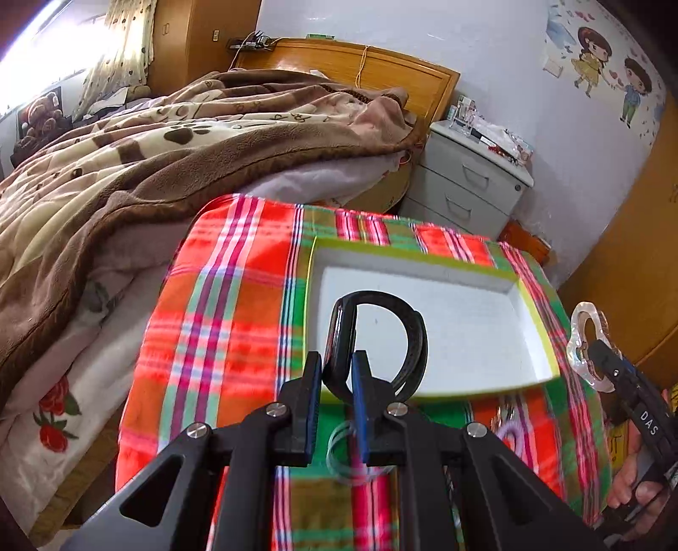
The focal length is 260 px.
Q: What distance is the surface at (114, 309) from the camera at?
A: 27.8 cm from the camera.
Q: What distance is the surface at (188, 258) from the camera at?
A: 23.6 cm from the camera.
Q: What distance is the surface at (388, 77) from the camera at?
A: 92.0 cm from the camera.
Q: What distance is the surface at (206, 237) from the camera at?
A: 26.2 cm from the camera.
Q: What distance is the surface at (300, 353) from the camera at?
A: 20.2 cm from the camera.
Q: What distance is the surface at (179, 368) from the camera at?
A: 16.7 cm from the camera.
